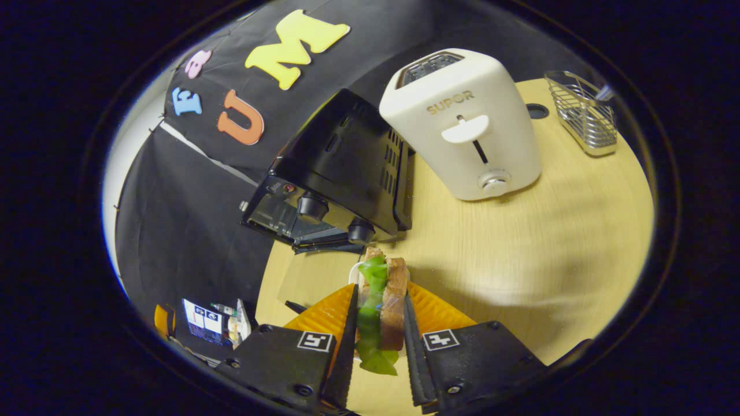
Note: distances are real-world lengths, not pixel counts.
The estimated distance from point <272, 132> to point <399, 214> is 76.9 centimeters.
Relative to the camera, point <263, 101> sits at a depth of 50.9 centimeters.
When point <250, 99> and point <399, 214> are compared by distance to the camera, the closer is point <399, 214>.
Of point <272, 132> and point <513, 138>, the one farther from the camera is point <272, 132>.
Point <522, 286> and point <261, 255> differ in depth, and the closer of them is point <522, 286>.
